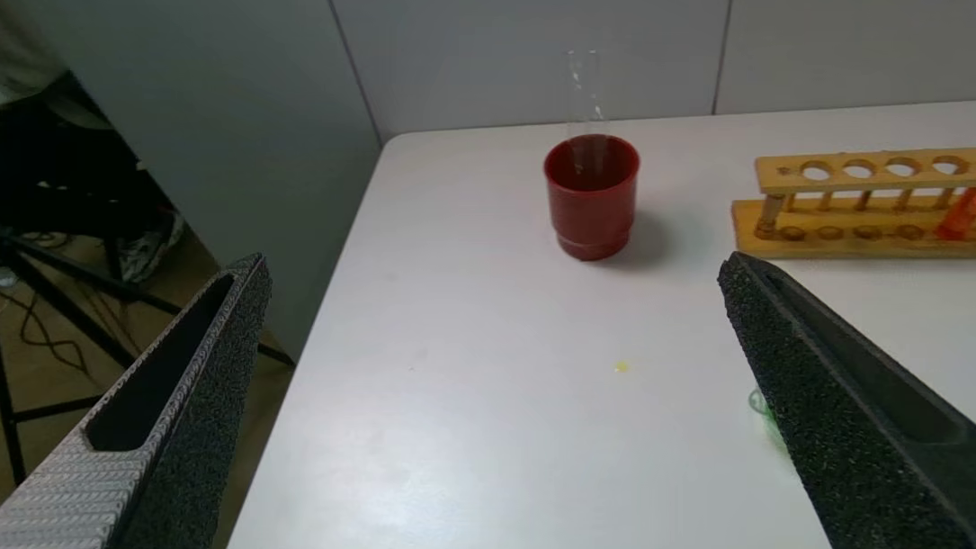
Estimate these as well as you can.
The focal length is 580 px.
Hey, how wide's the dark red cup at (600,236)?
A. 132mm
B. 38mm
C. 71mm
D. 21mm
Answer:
C
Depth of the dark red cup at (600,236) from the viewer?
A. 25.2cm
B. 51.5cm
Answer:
B
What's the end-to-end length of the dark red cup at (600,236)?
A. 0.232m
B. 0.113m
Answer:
B
